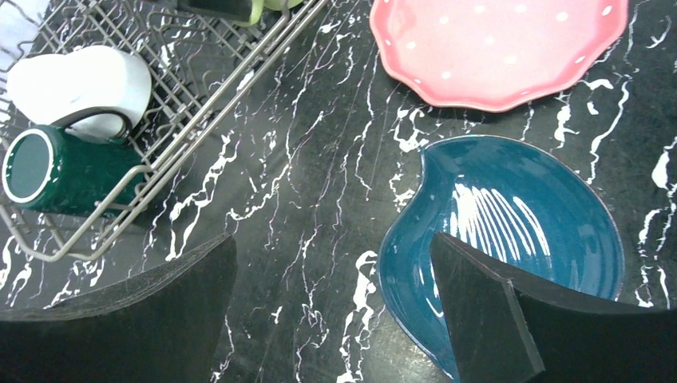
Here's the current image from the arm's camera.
Of right or left, which half of the picture lacks the green mug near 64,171?
right
If one arm comes in from the left edge of the photo and another from the right, which arm is farther from the rack near 177,40, left or right?
right
